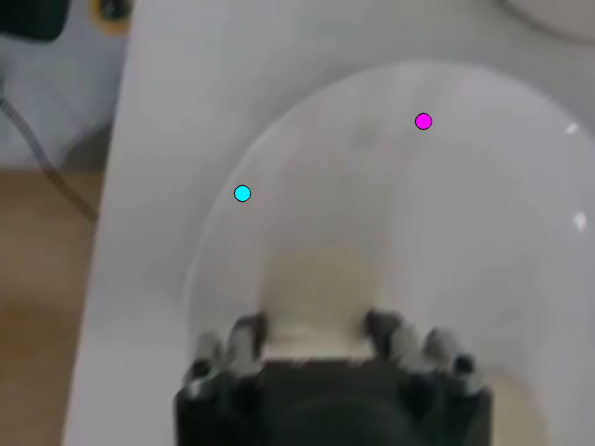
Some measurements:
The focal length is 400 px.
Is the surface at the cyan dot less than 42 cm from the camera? yes
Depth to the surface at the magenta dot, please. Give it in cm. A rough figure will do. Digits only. 25
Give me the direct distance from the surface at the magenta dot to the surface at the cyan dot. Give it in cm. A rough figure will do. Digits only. 12
